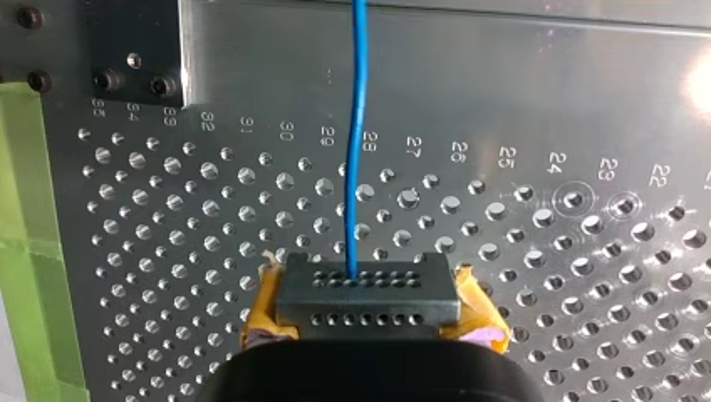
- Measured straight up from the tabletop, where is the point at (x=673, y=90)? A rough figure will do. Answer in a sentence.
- It's 0 mm up.
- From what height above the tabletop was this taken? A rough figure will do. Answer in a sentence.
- The camera is at 220 mm.
